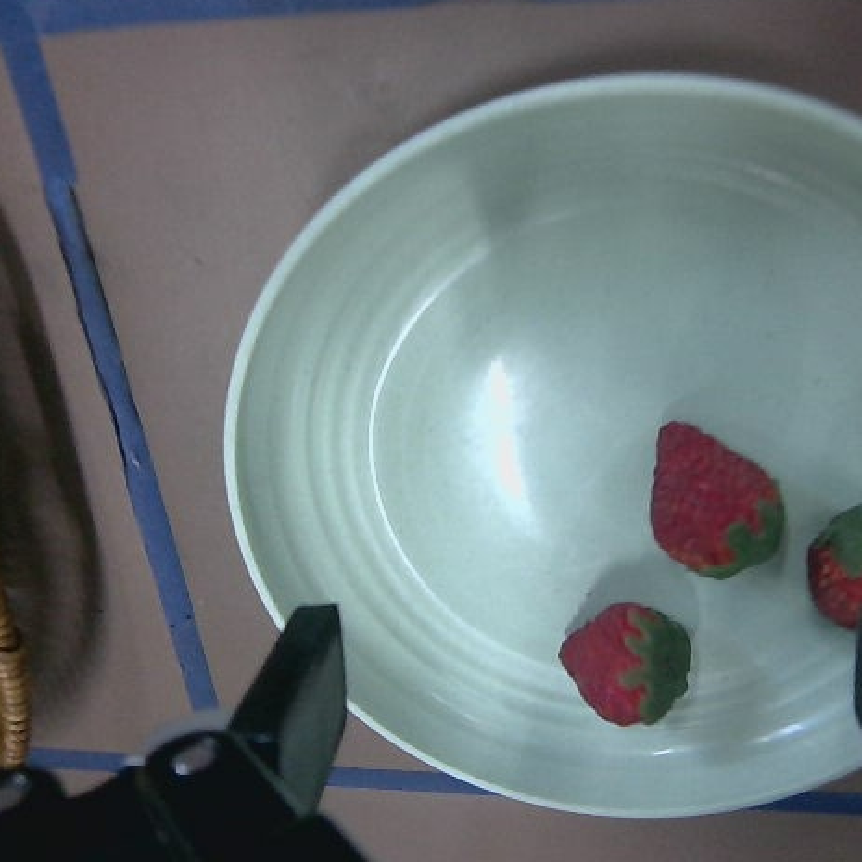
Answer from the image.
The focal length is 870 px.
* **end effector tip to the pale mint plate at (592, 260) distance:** 3.2 in
